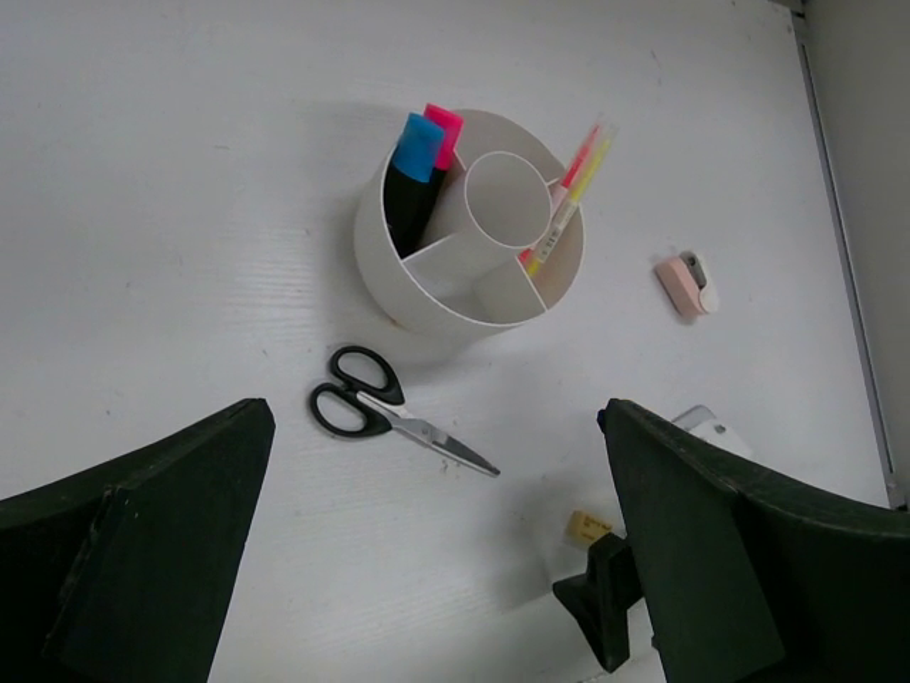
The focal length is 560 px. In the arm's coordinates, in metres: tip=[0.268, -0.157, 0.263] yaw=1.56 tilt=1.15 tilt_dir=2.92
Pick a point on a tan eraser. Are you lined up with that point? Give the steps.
Tan eraser: pixel (586, 527)
Spot straight below the gripper: (295, 446)
Gap right in the picture ≈ 0.232 m
Gap up in the picture ≈ -0.064 m
Picture right, in the arm's axes = (cos(yaw), sin(yaw)) = (cos(1.56), sin(1.56)) = (0.011, 1.000)
Picture up, in the arm's axes = (-sin(yaw), cos(yaw)) = (-1.000, 0.011)
Move = gap right · picture right + gap up · picture up = 0.232 · (0.011, 1.000) + (-0.064) · (-1.000, 0.011) = (0.067, 0.231) m
New position = tip + move = (0.268, -0.157) + (0.067, 0.231) = (0.335, 0.074) m
Distance to move = √(0.067² + 0.231²) = 0.241 m
Lined up (within 0.02 m)? 0.241 ≥ 0.02, so no
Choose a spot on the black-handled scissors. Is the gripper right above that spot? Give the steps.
Black-handled scissors: pixel (383, 414)
Spot straight below the gripper: (295, 446)
Gap right in the picture ≈ 0.059 m
Gap up in the picture ≈ 0.023 m
Picture right, in the arm's axes = (cos(yaw), sin(yaw)) = (cos(1.56), sin(1.56)) = (0.011, 1.000)
Picture up, in the arm's axes = (-sin(yaw), cos(yaw)) = (-1.000, 0.011)
Move = gap right · picture right + gap up · picture up = 0.059 · (0.011, 1.000) + 0.023 · (-1.000, 0.011) = (-0.022, 0.059) m
New position = tip + move = (0.268, -0.157) + (-0.022, 0.059) = (0.246, -0.098) m
Distance to move = √((-0.022)² + 0.059²) = 0.063 m
Lined up (within 0.02 m)? 0.063 ≥ 0.02, so no
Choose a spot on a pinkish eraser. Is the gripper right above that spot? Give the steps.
Pinkish eraser: pixel (688, 281)
Spot straight below the gripper: (295, 446)
Gap right in the picture ≈ 0.349 m
Gap up in the picture ≈ 0.155 m
Picture right, in the arm's axes = (cos(yaw), sin(yaw)) = (cos(1.56), sin(1.56)) = (0.011, 1.000)
Picture up, in the arm's axes = (-sin(yaw), cos(yaw)) = (-1.000, 0.011)
Move = gap right · picture right + gap up · picture up = 0.349 · (0.011, 1.000) + 0.155 · (-1.000, 0.011) = (-0.151, 0.351) m
New position = tip + move = (0.268, -0.157) + (-0.151, 0.351) = (0.117, 0.194) m
Distance to move = √((-0.151)² + 0.351²) = 0.382 m
Lined up (within 0.02 m)? 0.382 ≥ 0.02, so no
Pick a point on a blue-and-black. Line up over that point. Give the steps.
Blue-and-black: pixel (415, 158)
Spot straight below the gripper: (295, 446)
Gap right in the picture ≈ 0.046 m
Gap up in the picture ≈ 0.168 m
Picture right, in the arm's axes = (cos(yaw), sin(yaw)) = (cos(1.56), sin(1.56)) = (0.011, 1.000)
Picture up, in the arm's axes = (-sin(yaw), cos(yaw)) = (-1.000, 0.011)
Move = gap right · picture right + gap up · picture up = 0.046 · (0.011, 1.000) + 0.168 · (-1.000, 0.011) = (-0.167, 0.048) m
New position = tip + move = (0.268, -0.157) + (-0.167, 0.048) = (0.101, -0.109) m
Distance to move = √((-0.167)² + 0.048²) = 0.174 m
Already lined up (within 0.02 m)? 0.174 ≥ 0.02, so no
